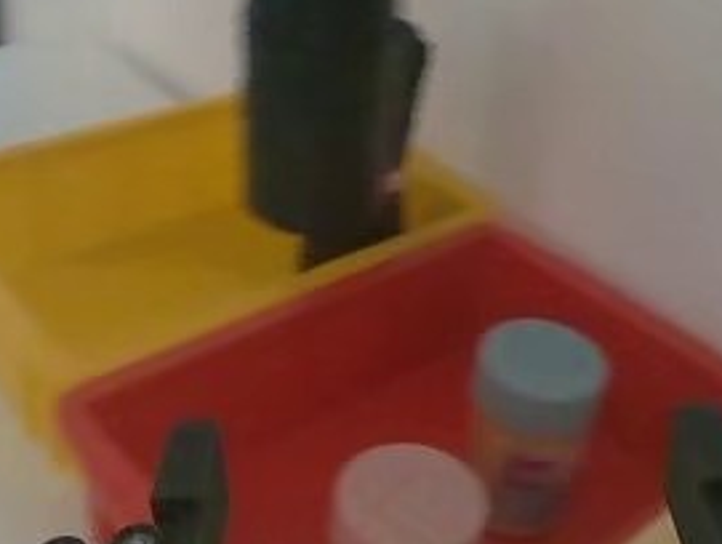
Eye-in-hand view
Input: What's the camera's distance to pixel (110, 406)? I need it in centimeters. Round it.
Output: 39 cm.
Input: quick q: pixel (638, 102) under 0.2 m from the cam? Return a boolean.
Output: False
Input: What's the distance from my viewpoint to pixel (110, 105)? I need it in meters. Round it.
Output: 0.71 m.
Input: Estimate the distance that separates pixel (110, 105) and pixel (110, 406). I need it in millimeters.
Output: 368 mm.
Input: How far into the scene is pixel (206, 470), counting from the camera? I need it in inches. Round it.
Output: 7 in.
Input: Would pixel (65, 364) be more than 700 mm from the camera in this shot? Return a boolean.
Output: False
